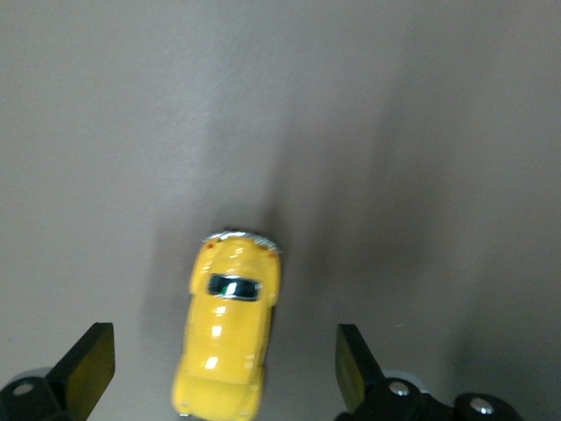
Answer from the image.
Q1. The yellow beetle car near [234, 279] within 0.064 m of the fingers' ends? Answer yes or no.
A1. yes

